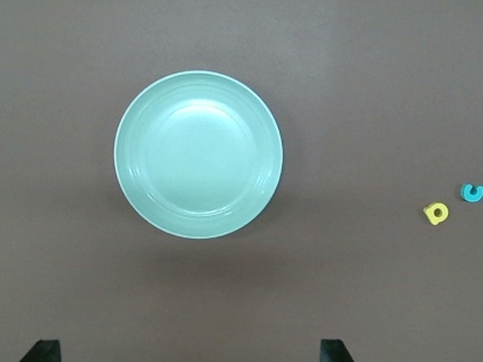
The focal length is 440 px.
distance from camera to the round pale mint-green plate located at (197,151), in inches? 20.9 inches
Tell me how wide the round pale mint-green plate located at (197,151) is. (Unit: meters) 0.196 meters
